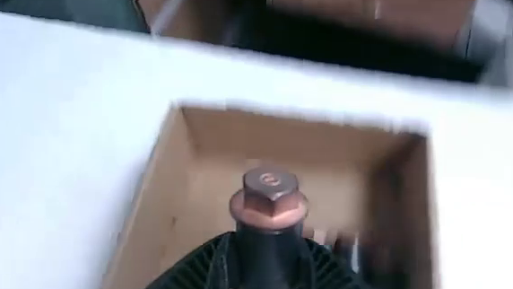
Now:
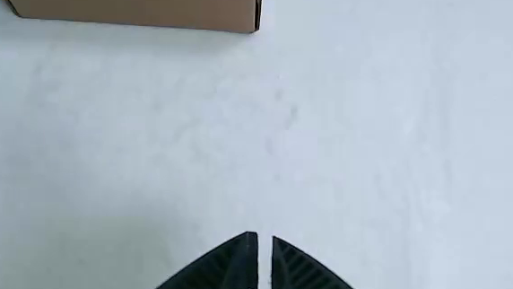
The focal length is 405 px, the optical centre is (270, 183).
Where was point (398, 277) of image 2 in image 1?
out of view
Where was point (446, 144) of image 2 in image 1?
out of view
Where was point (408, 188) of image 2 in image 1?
out of view
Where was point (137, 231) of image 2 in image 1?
out of view
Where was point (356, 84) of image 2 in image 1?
out of view
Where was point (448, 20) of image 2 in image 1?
out of view
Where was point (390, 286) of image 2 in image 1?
out of view
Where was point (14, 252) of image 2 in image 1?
out of view
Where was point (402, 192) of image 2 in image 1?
out of view
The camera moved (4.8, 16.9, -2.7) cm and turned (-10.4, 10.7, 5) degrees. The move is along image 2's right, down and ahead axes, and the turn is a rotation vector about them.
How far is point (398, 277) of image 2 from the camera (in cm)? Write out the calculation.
Same point in image 1: out of view, so can't triangulate
Depth ~ 21.1 cm
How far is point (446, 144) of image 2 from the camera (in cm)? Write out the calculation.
Same point in image 1: out of view, so can't triangulate
Depth ~ 23.8 cm
